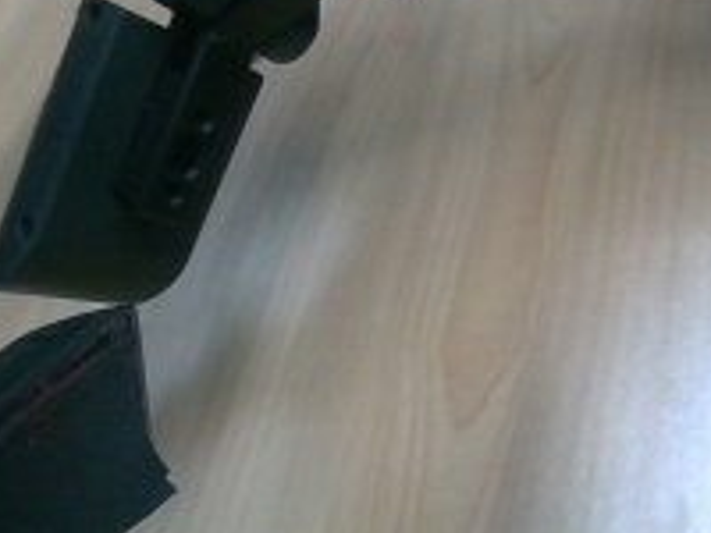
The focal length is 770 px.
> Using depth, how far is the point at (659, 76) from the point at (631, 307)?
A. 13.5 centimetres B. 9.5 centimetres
B. 9.5 centimetres
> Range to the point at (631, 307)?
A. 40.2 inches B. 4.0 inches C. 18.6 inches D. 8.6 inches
D. 8.6 inches
